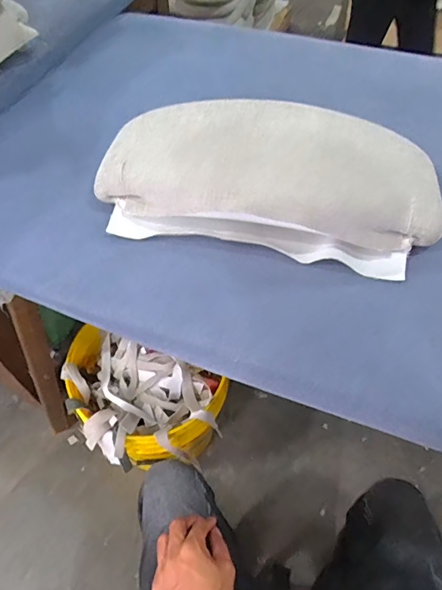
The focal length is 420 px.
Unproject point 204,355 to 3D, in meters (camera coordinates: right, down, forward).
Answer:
(-0.018, 0.067, 0.456)

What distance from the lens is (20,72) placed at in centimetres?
70.4

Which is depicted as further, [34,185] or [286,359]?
[34,185]

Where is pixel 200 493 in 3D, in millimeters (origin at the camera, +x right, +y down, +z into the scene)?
(-30, 286, 602)

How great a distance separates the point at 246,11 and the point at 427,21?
84.1 centimetres

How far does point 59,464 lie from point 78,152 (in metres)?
0.813

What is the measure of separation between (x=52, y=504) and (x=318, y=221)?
95.8 centimetres

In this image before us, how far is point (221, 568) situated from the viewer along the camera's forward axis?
0.480 metres

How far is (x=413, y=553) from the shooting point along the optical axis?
55.3 cm

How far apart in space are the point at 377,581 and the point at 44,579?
77.8 centimetres

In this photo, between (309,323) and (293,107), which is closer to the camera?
(309,323)

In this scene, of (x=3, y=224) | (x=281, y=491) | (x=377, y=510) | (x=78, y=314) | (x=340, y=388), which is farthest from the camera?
(x=281, y=491)

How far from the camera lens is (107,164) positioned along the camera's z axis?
54.7cm

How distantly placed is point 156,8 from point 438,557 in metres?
1.377

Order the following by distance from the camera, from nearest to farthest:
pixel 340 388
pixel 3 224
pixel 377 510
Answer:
pixel 340 388 → pixel 3 224 → pixel 377 510

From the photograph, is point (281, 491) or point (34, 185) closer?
point (34, 185)

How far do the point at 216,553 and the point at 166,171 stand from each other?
0.467 m

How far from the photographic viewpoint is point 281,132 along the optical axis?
0.557 metres

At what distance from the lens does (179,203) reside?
496 millimetres

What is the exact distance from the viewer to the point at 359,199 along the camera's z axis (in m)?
0.513

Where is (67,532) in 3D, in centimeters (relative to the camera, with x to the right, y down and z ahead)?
(-36.7, 56.7, 99.3)

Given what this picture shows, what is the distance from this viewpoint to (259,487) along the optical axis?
1.096 metres

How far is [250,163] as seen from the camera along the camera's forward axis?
0.514 m
